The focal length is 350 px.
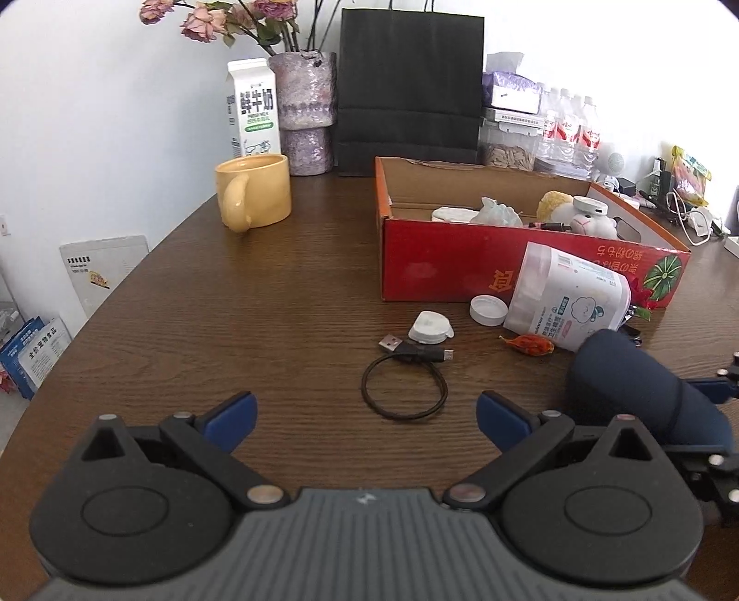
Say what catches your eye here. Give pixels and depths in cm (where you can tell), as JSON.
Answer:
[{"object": "small white holder", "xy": [430, 327], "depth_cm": 23.7}, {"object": "toppled white jar", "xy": [568, 296], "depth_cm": 19.8}, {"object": "yellow mug", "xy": [254, 197], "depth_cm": 37.6}, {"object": "plush toy", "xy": [578, 211], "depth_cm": 29.8}, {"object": "coiled black USB cable", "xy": [407, 384]}, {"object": "orange wrapped sweet", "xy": [529, 345], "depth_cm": 22.0}]

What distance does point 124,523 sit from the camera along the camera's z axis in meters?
0.040

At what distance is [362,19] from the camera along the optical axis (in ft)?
1.436

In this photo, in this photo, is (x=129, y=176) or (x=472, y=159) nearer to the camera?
(x=472, y=159)

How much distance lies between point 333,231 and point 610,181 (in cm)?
68.3

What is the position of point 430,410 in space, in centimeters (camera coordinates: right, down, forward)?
(3.6, 5.8, 18.7)

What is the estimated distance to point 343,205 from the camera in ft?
1.524

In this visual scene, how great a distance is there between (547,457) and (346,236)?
336mm

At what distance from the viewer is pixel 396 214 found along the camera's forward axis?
0.429m

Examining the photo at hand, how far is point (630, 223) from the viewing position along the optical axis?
0.333m

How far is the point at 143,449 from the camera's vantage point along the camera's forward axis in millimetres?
76

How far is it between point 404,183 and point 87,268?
3.408ft

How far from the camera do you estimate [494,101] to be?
1.585 feet

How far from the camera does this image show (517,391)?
20.0 centimetres

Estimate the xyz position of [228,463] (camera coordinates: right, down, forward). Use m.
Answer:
(-0.031, 0.035, 0.067)

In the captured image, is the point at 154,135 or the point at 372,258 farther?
the point at 154,135

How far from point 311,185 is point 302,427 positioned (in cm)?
46.4

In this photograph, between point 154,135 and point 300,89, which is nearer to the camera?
point 300,89
